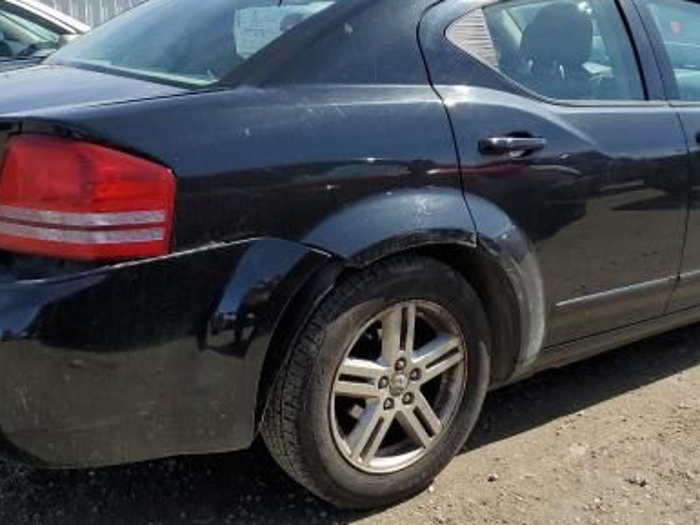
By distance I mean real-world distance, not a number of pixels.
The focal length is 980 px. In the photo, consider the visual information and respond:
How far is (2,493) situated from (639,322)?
7.49 ft

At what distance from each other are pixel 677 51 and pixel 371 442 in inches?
76.9

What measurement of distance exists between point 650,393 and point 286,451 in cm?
179

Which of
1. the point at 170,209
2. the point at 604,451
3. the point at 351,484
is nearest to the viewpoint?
the point at 170,209

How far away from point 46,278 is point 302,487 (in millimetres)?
1150

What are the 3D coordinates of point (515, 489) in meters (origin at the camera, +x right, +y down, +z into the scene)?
(0.54, 0.74, 3.16)

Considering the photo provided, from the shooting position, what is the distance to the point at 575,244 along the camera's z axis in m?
3.23

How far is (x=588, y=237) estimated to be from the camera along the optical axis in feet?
10.7

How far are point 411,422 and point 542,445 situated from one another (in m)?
0.69

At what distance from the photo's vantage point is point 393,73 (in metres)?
2.86

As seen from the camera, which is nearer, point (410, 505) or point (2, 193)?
point (2, 193)

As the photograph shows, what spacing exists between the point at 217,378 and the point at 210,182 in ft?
1.68

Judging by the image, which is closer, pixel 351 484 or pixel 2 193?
pixel 2 193

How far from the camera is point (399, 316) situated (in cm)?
286

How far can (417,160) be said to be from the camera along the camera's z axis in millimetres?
2796

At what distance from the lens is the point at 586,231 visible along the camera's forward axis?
10.7 ft

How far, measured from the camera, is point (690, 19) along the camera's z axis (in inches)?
152

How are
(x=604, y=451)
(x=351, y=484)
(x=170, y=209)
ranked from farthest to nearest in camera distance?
(x=604, y=451)
(x=351, y=484)
(x=170, y=209)

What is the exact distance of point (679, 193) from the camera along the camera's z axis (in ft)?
11.5

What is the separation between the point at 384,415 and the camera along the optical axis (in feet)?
9.59

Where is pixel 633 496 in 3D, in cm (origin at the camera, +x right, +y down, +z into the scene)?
(91, 76, 313)

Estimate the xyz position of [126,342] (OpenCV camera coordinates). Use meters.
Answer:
(-0.55, 0.20, 2.41)

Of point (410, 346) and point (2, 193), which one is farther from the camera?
point (410, 346)
